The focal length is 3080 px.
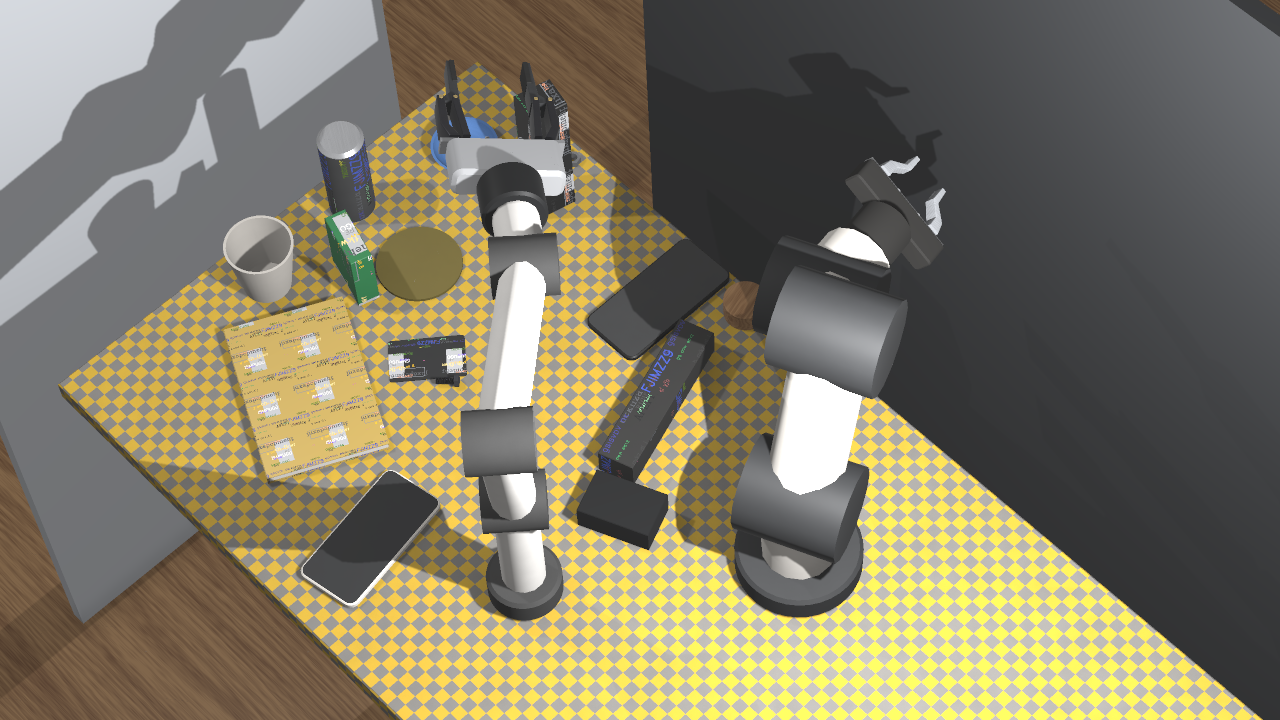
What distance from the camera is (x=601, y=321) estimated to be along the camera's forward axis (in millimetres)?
3435

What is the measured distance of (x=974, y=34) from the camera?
3300 millimetres

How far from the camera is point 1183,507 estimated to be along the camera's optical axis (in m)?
3.62

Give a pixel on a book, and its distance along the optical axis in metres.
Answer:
(306, 390), 3.396 metres

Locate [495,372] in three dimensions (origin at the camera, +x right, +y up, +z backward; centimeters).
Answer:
(-13.5, -1.2, -287.7)

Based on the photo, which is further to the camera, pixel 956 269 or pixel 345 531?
pixel 956 269

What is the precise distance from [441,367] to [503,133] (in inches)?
12.76

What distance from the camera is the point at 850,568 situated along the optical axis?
3233mm

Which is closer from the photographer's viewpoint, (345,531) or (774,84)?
(345,531)

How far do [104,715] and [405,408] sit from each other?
0.98 meters

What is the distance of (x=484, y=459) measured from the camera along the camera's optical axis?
2.81 metres

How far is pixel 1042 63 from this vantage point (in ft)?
10.61

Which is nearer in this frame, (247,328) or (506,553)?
(506,553)

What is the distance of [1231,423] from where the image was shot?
3.41 m

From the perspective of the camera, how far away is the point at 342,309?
11.319ft

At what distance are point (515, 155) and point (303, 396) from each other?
450 mm

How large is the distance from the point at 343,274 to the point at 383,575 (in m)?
0.38

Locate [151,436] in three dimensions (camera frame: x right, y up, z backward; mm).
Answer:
(-536, -84, -3384)
